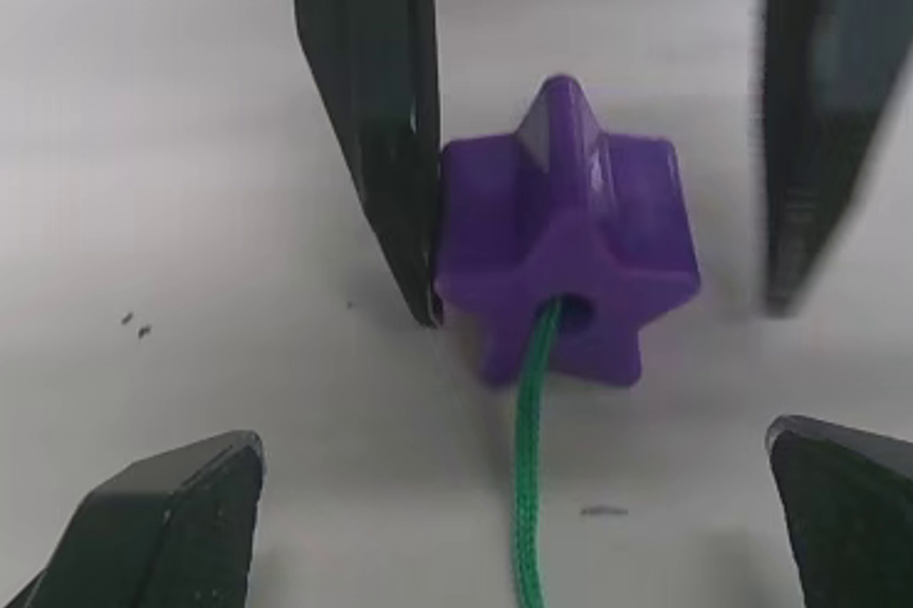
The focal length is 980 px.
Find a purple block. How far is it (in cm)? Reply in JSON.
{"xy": [565, 208], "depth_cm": 11.2}
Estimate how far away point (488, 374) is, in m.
0.13
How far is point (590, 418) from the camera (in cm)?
13.1
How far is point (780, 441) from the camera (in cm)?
9.4
